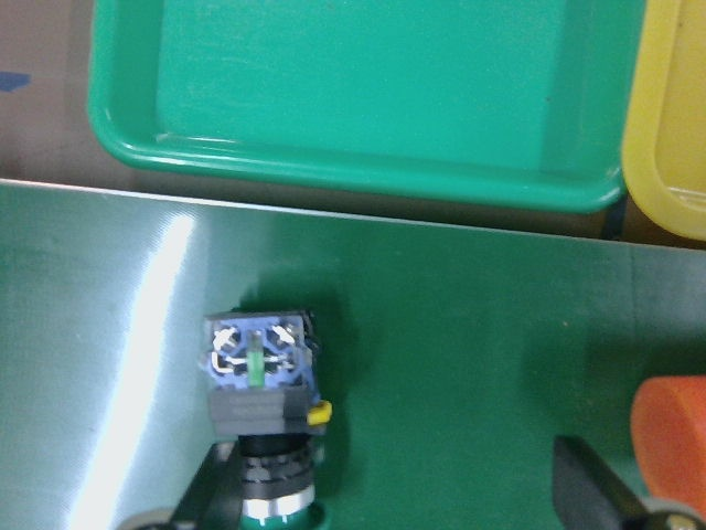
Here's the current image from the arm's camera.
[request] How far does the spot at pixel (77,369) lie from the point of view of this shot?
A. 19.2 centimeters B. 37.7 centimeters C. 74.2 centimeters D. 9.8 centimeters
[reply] A
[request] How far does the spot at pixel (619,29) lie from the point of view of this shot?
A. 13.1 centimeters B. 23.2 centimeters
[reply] B
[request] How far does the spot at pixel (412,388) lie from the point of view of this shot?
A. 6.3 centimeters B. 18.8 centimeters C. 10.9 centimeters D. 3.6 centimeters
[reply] B
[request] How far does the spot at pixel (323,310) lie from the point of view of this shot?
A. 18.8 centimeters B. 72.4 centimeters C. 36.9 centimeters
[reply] A
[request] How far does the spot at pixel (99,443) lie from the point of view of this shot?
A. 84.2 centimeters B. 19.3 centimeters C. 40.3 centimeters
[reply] B
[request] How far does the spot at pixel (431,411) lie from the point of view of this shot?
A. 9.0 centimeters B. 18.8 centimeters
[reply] B
